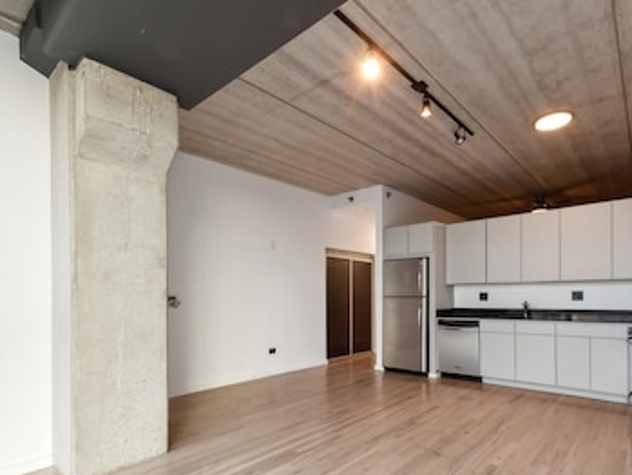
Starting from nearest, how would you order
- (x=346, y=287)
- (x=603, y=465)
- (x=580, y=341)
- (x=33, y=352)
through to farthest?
1. (x=603, y=465)
2. (x=33, y=352)
3. (x=580, y=341)
4. (x=346, y=287)

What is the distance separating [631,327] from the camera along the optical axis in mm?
3213

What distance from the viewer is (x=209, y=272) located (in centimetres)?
484

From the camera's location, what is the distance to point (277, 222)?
18.6 ft

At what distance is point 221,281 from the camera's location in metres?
4.94

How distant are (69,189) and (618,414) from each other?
4.80 m

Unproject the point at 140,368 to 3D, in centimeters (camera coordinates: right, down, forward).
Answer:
(-118, 94, 263)

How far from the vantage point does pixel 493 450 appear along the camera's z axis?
2.43 meters

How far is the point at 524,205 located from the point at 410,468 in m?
5.99

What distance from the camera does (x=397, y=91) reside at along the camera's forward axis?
324cm

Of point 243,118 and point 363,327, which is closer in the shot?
point 243,118

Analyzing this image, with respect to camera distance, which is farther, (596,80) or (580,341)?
(580,341)

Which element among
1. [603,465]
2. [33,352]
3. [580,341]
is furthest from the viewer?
[580,341]

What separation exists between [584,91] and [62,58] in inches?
147

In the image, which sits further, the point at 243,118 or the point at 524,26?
the point at 243,118

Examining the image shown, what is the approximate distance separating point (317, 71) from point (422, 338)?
3574 millimetres

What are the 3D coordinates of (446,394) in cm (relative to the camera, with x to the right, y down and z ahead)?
(151, 181, 393)

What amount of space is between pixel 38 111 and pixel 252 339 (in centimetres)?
329

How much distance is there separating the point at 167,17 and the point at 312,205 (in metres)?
4.08

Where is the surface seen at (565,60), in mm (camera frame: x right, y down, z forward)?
(1811, -1220, 2746)

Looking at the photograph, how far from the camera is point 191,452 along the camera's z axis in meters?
2.65

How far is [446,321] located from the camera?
4.86 meters

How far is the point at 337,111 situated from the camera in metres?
3.61
